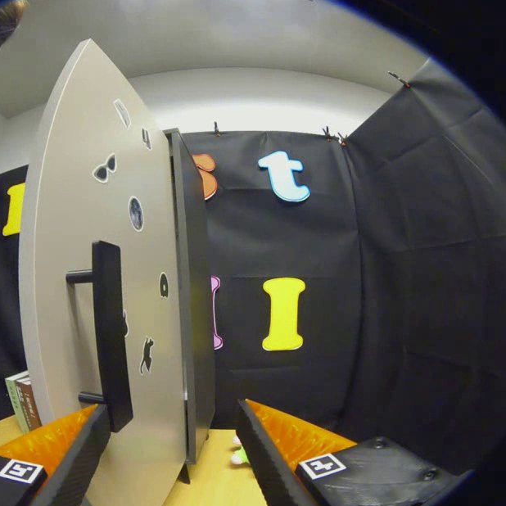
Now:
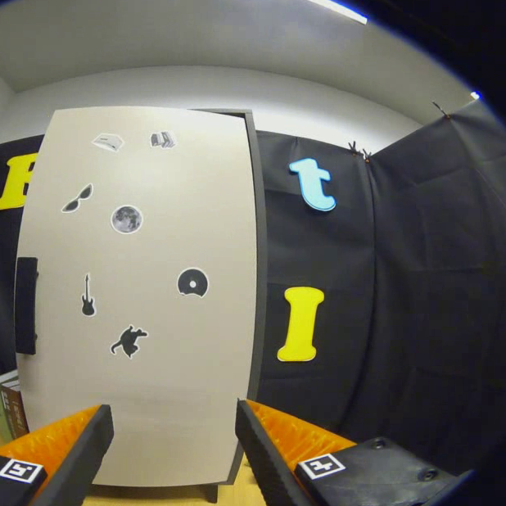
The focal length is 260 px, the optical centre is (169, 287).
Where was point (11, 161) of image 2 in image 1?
[11, 190]
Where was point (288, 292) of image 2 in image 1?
[267, 284]
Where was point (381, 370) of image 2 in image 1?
[374, 355]
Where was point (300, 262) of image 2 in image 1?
[279, 254]
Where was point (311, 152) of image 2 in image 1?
[282, 144]
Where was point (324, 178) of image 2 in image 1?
[296, 168]
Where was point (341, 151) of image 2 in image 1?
[314, 138]
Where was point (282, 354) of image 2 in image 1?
[267, 344]
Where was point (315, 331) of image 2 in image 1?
[299, 319]
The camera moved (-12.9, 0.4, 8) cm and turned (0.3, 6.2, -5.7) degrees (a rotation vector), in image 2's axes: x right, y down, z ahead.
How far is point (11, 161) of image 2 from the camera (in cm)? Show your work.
In image 1: (11, 190)
Lens distortion: too large to triangulate
Depth by eye: about 76.6 cm
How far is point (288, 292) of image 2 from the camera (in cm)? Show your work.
In image 1: (267, 284)
Lens distortion: too large to triangulate
Depth by eye: about 69.8 cm
